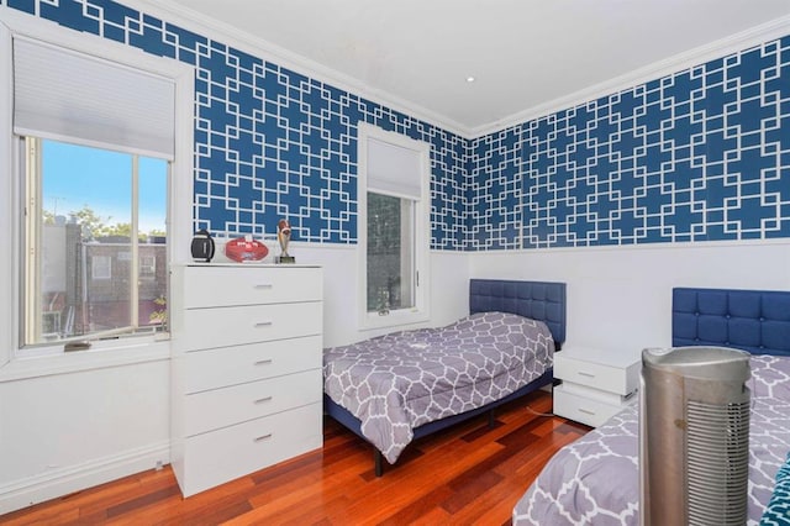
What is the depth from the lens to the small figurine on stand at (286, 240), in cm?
252.5
